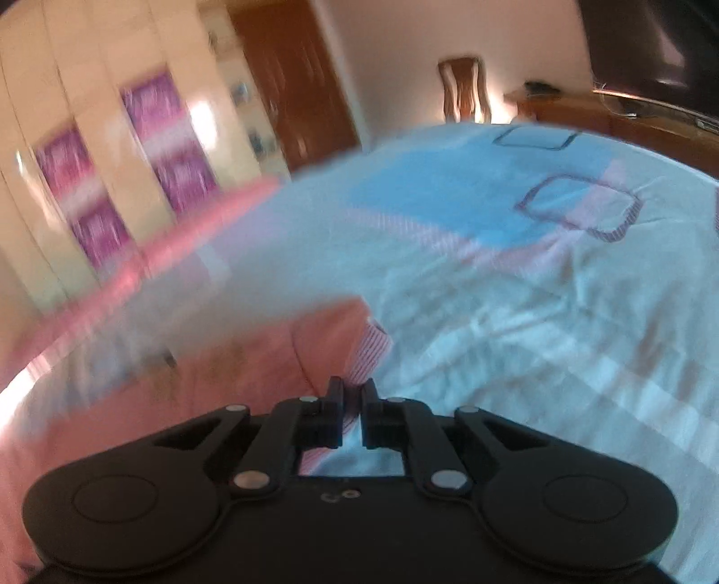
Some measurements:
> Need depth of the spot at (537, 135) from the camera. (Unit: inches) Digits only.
12.6
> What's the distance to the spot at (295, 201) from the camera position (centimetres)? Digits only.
41.3
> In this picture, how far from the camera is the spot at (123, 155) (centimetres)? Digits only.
172.0
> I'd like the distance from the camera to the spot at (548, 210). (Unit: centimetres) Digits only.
21.7
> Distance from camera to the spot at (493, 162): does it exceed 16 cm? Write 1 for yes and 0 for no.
1
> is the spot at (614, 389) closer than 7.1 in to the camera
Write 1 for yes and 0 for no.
1
